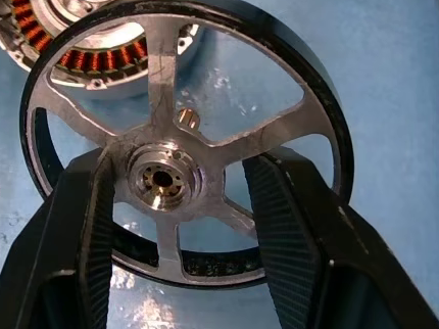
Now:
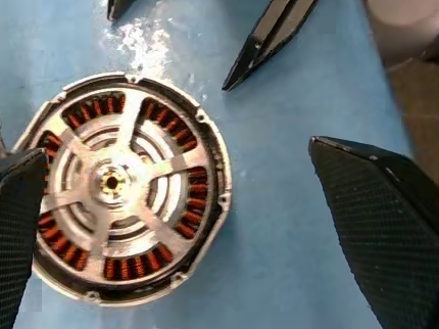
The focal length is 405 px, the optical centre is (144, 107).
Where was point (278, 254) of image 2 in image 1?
hidden
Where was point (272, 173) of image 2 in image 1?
hidden
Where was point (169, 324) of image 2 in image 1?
hidden
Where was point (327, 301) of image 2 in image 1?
hidden
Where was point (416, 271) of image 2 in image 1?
on the gripper
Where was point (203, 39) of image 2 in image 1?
out of view
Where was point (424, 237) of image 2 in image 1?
on the gripper
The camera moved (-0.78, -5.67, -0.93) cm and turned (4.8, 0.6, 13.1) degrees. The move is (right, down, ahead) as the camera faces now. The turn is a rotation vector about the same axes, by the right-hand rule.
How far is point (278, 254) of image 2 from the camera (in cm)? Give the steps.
In image 1: hidden, so can't triangulate
Depth ≈ 18.3 cm
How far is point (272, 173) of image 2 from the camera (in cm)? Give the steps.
In image 1: hidden, so can't triangulate
Depth ≈ 19.1 cm
